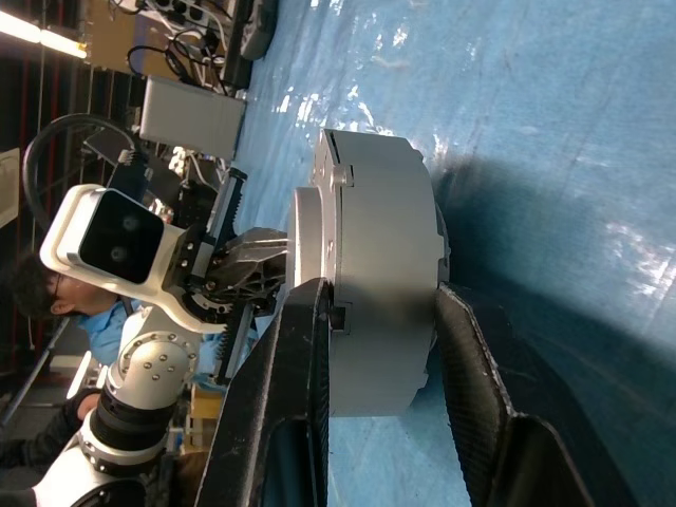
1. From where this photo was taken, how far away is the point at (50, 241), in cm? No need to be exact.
20 cm
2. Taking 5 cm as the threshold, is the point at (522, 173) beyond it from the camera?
Yes
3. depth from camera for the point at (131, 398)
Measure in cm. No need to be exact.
30 cm
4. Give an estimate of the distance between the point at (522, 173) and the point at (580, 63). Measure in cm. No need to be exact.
3 cm
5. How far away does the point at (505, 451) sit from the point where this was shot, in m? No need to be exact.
0.06 m
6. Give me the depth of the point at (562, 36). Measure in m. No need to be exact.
0.10 m
